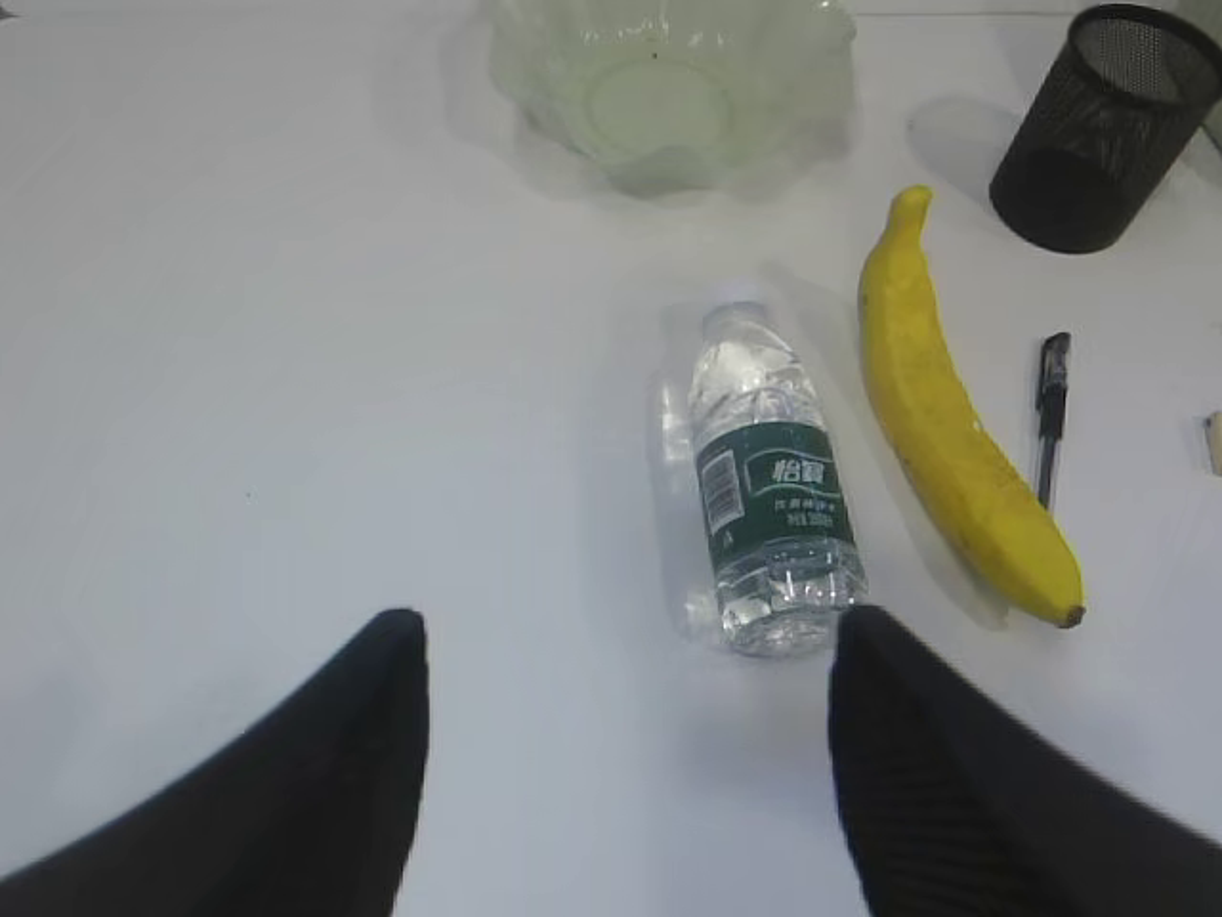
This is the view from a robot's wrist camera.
For the bottle at 787,564, the width is 5.5cm.
In real life, the bottle at 787,564 is about 16.3cm long.
